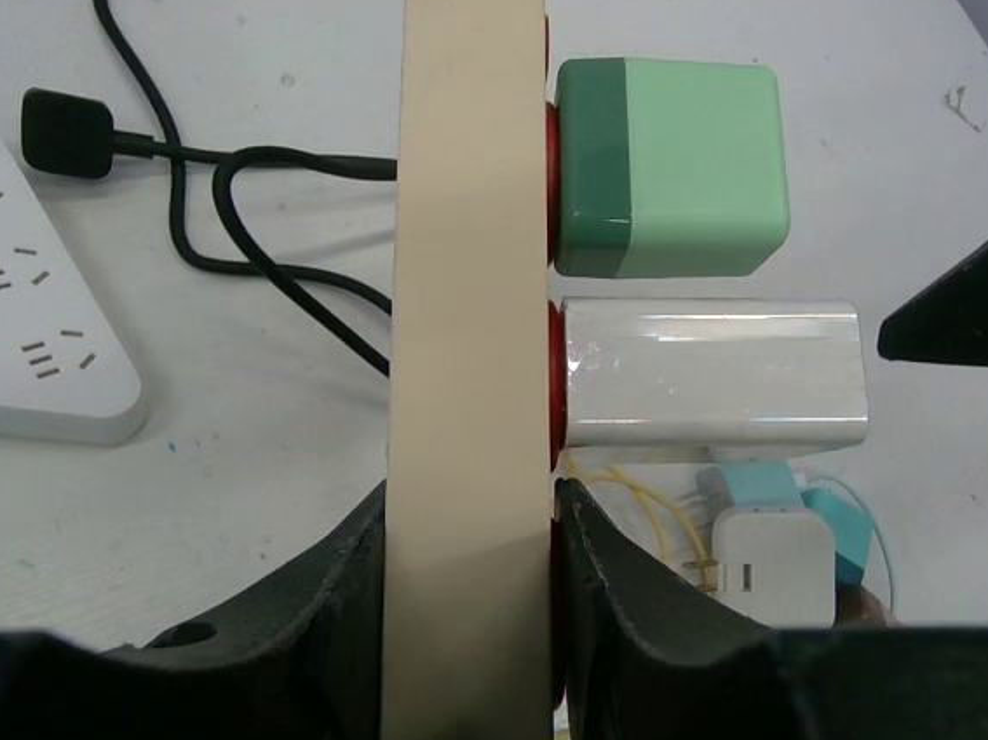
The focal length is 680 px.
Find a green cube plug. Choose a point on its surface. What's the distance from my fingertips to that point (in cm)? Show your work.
Where the fingertips would meet: pixel (486, 487), depth ≈ 14.8 cm
Green cube plug: pixel (673, 143), depth ≈ 13.2 cm
Forward = object depth - fingertip depth = 13.2 - 14.8 = -1.6 cm
Right of the fingertips ≈ 3.7 cm
Down from the fingertips ≈ -7.0 cm
Straight-line distance = √(forward² + right² + down²) = √((-1.6)² + 3.7² + (-7.0)²) = 8.1 cm
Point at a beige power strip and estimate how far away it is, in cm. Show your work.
Pixel: (467, 612)
Edge pixels: (392, 369), (546, 369)
Span in the image = 546 - 392 = 154 px
Real span ≈ 2.7 cm
Distance from the camera = focal length × real span / span in the image = 680 × 2.7 / 154 = 11.9 cm
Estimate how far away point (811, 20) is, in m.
0.55
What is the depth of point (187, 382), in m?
0.31
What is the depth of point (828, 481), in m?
0.40
